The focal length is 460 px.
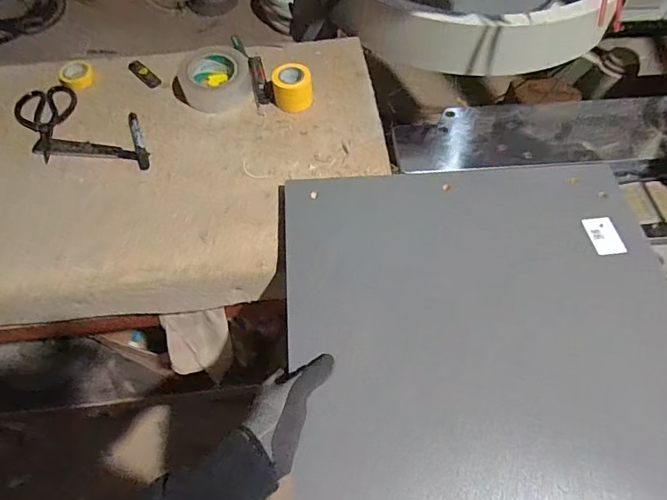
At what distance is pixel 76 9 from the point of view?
225.8 cm

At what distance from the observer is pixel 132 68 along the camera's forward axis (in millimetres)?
833

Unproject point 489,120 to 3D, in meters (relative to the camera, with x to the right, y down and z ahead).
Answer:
(0.256, -0.213, 0.749)

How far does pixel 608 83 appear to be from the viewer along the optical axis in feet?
2.952

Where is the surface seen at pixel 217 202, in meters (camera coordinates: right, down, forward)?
(-0.175, -0.071, 0.695)

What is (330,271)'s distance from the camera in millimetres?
630

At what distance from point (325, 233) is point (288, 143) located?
0.637ft

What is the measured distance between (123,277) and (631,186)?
0.774 m

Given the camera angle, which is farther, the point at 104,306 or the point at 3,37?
the point at 3,37

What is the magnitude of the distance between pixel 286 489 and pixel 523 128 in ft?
2.066

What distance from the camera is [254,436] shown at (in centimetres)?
45.2

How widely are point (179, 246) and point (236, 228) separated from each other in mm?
84

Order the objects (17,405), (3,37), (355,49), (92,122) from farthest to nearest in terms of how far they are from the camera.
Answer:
(3,37) → (17,405) → (355,49) → (92,122)

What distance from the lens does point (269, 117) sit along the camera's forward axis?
78.0 centimetres

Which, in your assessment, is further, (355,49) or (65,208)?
(355,49)

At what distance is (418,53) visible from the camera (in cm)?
101.3

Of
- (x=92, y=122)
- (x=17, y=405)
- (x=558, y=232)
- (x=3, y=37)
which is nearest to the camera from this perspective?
(x=558, y=232)

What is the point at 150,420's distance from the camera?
1503mm

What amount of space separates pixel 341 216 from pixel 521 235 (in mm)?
262

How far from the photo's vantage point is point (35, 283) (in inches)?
25.11

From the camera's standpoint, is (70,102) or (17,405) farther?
(17,405)

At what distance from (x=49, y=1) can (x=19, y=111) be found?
192.4 cm

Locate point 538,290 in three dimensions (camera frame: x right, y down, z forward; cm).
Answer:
(28.7, 5.6, 63.8)
